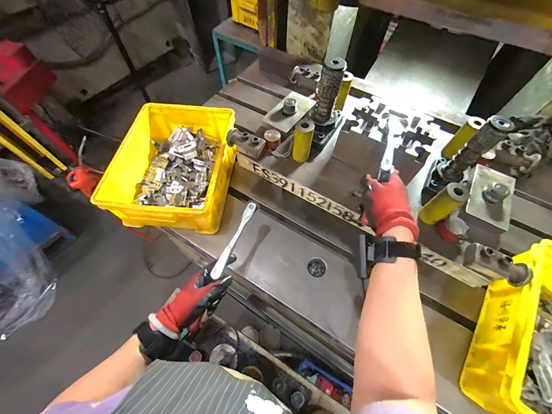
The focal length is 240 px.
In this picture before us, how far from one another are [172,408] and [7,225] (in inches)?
66.14

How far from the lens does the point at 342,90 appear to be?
598 millimetres

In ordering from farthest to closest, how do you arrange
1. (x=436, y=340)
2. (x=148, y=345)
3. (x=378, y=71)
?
1. (x=378, y=71)
2. (x=436, y=340)
3. (x=148, y=345)

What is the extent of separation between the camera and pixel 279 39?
114.6 cm

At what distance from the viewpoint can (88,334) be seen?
150.9 centimetres

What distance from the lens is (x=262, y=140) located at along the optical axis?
1.825ft

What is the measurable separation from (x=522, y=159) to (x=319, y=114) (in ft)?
1.600

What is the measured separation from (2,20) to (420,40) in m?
2.494

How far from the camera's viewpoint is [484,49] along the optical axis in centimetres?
101.1

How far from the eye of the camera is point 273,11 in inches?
41.54

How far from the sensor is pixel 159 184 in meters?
0.652

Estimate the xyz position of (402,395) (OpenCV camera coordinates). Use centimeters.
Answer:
(13.9, 20.7, 26.1)

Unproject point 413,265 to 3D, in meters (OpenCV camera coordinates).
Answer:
(0.177, 0.075, 0.306)

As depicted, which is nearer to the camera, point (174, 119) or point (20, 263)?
point (174, 119)

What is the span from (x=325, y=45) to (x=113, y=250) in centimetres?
164.8

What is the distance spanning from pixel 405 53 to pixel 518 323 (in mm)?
1201

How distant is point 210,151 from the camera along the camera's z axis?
688 mm

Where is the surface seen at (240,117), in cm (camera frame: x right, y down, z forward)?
(-12.1, -30.7, 81.2)

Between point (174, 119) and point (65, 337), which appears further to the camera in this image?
point (65, 337)

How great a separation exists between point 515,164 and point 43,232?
2134mm

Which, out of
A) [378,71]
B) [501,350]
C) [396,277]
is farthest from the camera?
[378,71]

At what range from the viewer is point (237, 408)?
263 millimetres
